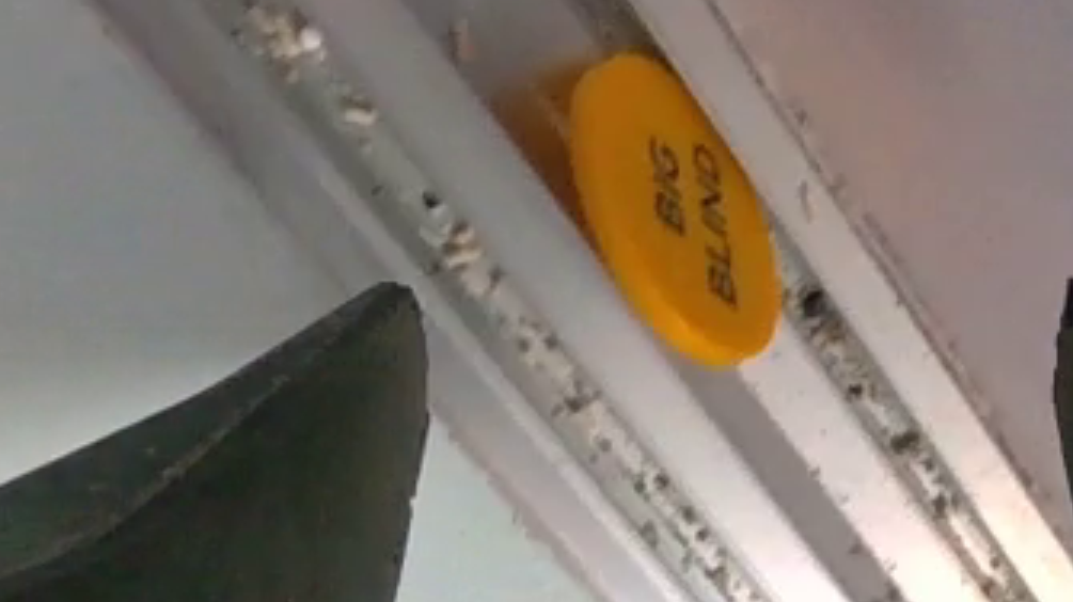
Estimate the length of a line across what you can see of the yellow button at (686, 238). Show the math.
True size ≈ 4.7 cm
Edge pixels: (590, 72), (754, 355)
Size in pixels = sqrt((754 - 590)^2 + (355 - 72)^2) = 327 px
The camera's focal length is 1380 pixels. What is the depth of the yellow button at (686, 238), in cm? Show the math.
Depth = focal length * true size / size in pixels = 1380 * 4.7 / 327 = 19.8 cm
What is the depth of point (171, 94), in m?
0.141
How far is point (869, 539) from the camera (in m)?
0.240
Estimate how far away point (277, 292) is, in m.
0.147
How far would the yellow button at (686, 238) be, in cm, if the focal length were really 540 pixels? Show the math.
Depth = focal length * true size / size in pixels = 540 * 4.7 / 327 = 7.8 cm
